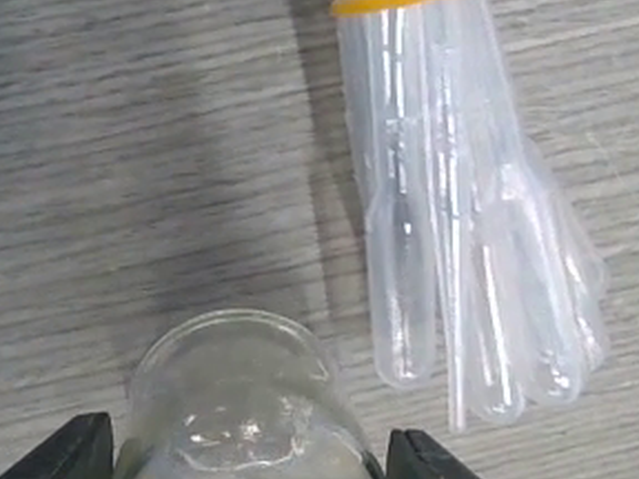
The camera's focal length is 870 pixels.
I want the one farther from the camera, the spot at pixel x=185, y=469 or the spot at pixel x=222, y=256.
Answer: the spot at pixel x=222, y=256
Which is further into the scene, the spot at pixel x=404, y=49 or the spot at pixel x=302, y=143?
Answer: the spot at pixel x=302, y=143
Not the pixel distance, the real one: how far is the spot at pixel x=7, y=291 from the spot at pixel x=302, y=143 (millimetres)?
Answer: about 64 mm
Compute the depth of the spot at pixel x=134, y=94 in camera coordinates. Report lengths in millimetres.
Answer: about 159 mm
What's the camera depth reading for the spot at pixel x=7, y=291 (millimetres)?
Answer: about 165 mm
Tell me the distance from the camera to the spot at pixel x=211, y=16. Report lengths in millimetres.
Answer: about 158 mm
